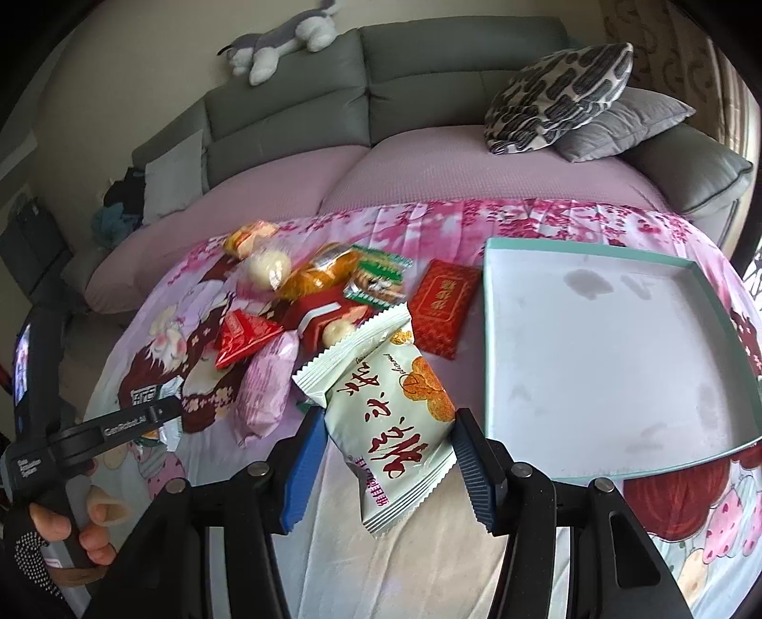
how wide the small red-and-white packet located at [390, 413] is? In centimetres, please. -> 4.8cm
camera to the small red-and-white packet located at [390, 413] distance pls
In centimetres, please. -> 11.0cm
